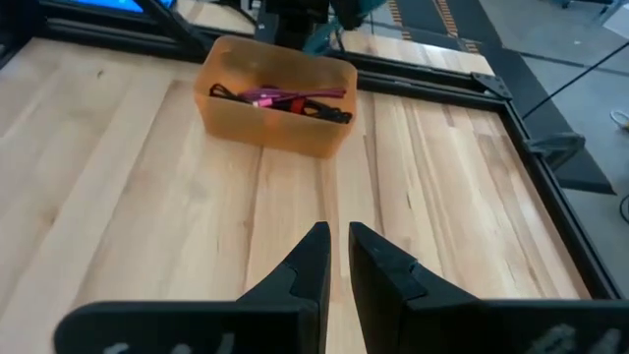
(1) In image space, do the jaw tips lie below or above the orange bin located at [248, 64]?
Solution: below
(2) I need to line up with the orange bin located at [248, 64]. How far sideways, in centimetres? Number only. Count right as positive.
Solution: -9.9
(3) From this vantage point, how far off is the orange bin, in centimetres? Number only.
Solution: 44.3
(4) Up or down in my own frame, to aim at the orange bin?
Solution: up
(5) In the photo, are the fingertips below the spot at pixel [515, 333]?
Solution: no
